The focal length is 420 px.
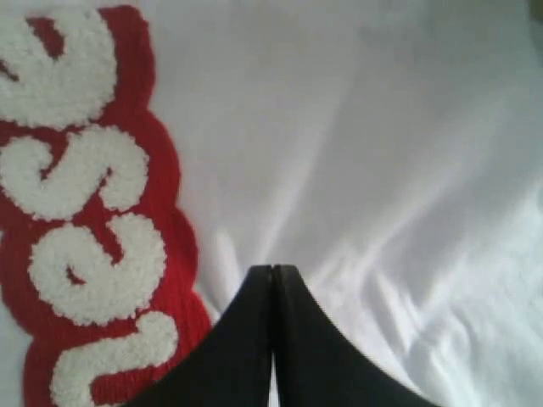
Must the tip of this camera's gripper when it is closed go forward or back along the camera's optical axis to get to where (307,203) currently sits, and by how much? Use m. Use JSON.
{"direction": "forward", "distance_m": 0.042}

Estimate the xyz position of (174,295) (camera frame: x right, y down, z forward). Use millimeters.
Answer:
(-32, 38, 142)

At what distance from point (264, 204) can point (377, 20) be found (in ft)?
0.292

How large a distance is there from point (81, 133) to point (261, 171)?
63mm

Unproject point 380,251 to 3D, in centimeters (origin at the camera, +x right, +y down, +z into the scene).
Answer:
(4.6, 2.8, 17.3)

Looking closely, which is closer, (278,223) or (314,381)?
(314,381)

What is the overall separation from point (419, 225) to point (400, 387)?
12.3 centimetres

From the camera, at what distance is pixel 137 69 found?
0.144m

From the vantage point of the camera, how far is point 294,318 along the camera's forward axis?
0.284 ft

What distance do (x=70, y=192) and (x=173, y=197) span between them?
0.033 m

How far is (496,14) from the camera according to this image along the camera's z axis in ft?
0.600

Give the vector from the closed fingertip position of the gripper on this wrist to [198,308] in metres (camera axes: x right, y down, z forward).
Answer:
(-0.026, 0.011, 0.024)

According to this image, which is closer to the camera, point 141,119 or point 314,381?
point 314,381

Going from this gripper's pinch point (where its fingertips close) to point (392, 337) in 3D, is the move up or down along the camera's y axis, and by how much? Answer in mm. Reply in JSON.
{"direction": "down", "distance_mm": 32}

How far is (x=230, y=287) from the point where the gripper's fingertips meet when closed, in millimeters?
35

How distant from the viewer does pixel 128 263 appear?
0.139 metres

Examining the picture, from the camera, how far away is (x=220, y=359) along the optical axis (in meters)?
0.071

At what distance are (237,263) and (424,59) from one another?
0.373 feet

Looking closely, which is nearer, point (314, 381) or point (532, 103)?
point (314, 381)

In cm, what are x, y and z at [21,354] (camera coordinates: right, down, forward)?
(-7.9, 5.4, 13.4)

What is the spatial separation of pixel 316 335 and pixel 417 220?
0.364 ft

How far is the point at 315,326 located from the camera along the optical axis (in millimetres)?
84

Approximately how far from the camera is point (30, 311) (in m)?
0.134

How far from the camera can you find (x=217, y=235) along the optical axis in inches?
5.99

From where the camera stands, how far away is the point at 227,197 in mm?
154
